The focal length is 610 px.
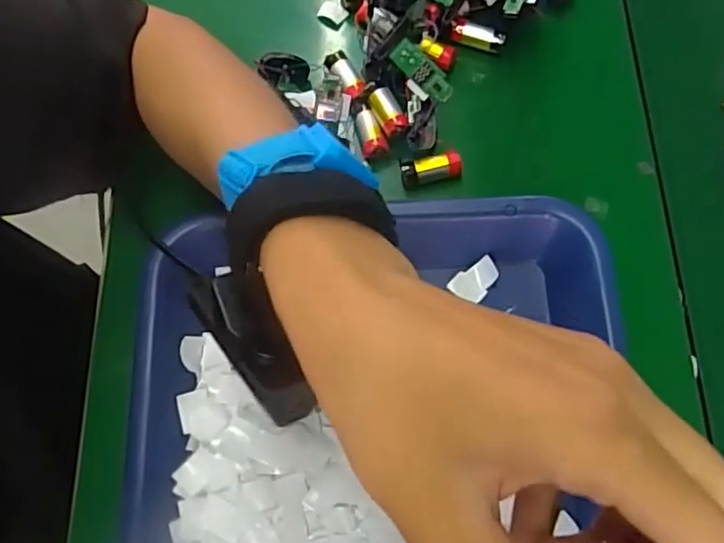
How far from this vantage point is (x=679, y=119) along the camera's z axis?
0.410 metres

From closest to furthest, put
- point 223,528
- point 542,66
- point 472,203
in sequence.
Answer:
point 223,528, point 472,203, point 542,66

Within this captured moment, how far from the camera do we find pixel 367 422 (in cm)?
16.5

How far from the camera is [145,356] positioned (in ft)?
1.075

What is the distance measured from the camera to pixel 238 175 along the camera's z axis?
0.226m

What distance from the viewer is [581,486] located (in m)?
0.141

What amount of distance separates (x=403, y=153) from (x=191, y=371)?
179 mm

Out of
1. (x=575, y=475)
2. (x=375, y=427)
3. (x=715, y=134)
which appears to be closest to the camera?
(x=575, y=475)

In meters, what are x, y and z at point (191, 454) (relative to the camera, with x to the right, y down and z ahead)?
(-0.087, 0.094, 0.322)

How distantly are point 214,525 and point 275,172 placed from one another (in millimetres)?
186

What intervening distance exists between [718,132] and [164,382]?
386 mm

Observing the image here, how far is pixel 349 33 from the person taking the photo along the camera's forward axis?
1.423 feet

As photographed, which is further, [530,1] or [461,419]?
[530,1]

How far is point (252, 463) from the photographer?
1.039ft

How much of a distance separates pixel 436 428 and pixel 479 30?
32.3 cm

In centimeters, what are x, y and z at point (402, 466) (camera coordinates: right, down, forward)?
(1.1, 5.1, 15.8)

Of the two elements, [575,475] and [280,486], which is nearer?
[575,475]

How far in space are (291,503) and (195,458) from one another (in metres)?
0.054

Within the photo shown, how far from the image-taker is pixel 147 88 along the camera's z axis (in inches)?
11.48

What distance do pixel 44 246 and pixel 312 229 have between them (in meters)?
0.208

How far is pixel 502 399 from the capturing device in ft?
0.488

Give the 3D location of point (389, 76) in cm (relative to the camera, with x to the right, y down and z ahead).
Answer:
(1.8, -12.4, 38.9)

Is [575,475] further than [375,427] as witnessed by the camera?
No
